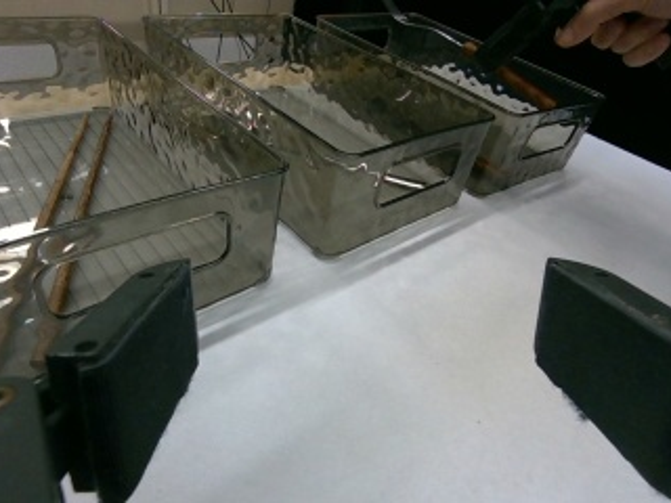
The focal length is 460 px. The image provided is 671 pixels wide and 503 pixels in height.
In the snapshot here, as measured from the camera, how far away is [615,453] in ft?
0.714

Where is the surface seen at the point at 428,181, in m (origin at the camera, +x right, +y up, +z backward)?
(0.075, 0.056, -0.366)

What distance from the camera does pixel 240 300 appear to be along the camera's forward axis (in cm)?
25.3

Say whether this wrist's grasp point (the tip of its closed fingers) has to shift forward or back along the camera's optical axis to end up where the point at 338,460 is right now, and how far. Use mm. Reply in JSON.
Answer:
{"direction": "forward", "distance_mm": 79}

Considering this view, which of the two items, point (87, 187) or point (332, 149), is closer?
point (332, 149)

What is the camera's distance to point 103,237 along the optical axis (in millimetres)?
176

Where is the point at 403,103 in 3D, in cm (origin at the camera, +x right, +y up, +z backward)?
(5.9, 12.7, -39.2)

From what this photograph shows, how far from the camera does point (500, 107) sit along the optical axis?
13.80 inches

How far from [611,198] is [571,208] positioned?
2.54 inches

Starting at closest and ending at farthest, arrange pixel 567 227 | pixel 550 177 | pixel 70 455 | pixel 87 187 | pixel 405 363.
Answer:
pixel 70 455
pixel 405 363
pixel 87 187
pixel 567 227
pixel 550 177

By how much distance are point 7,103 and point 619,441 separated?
1.426 ft

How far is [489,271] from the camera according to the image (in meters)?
0.314

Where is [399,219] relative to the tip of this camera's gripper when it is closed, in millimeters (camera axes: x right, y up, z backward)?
(36, 30, -206)

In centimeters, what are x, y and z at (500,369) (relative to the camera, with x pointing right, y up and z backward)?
(8.9, -6.4, -24.6)

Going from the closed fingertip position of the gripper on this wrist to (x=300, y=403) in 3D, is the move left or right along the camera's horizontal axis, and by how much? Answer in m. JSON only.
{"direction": "left", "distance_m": 0.025}

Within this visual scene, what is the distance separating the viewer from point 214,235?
0.288m

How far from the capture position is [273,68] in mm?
491

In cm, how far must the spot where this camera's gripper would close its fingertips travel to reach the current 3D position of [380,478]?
11.6

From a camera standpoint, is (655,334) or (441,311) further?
(441,311)

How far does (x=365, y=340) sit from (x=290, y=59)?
0.356 m

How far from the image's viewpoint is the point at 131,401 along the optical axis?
0.227 feet

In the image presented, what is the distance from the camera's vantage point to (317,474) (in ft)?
0.609

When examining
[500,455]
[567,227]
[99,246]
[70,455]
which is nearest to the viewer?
[70,455]

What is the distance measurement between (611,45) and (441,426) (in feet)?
1.046

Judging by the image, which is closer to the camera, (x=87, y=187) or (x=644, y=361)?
(x=644, y=361)

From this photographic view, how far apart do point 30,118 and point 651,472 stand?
0.439 metres

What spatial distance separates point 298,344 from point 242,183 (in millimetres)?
88
